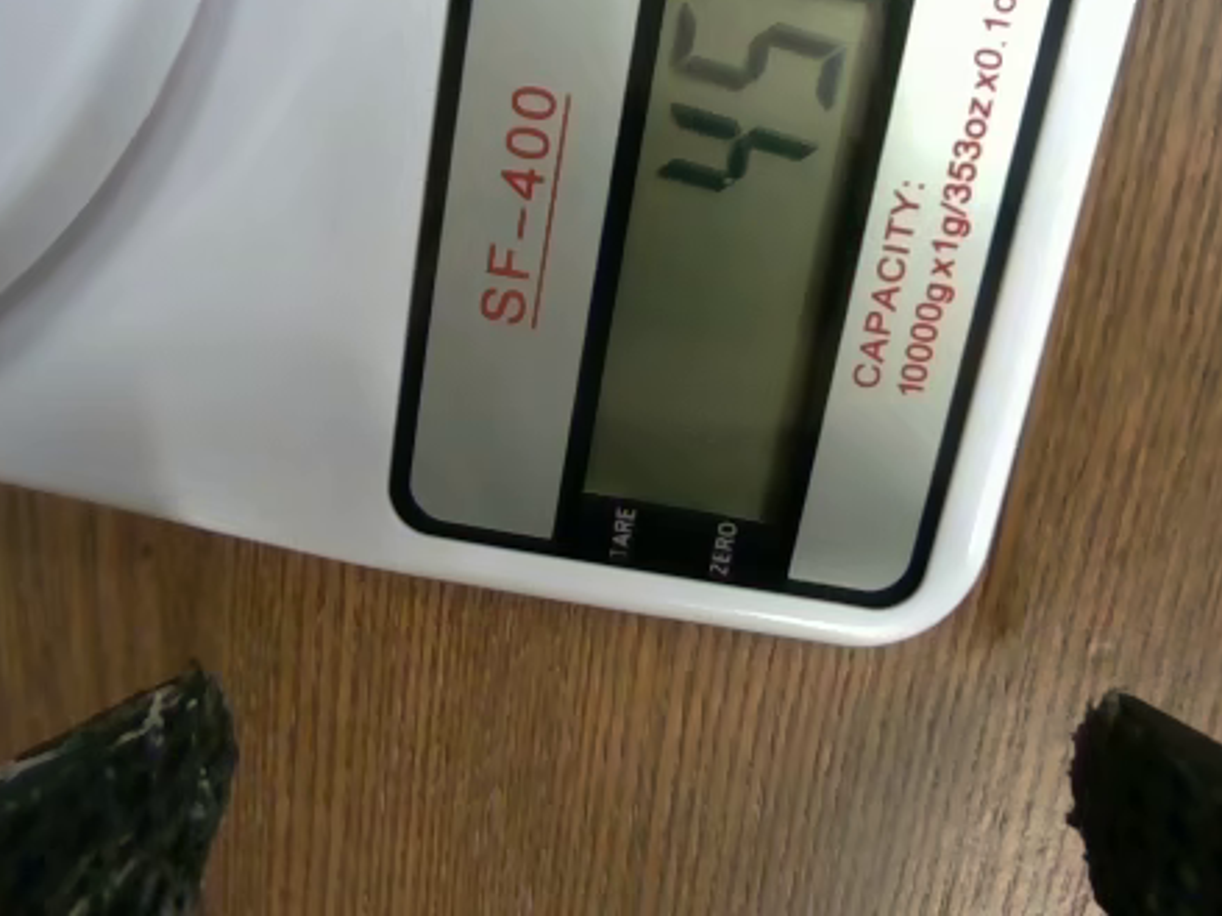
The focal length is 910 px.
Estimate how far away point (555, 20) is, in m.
0.083
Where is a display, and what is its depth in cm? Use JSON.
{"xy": [769, 29], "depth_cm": 8.3}
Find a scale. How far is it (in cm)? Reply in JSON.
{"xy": [480, 249], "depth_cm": 8.7}
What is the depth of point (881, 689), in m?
0.114
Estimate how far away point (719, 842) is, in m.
0.121
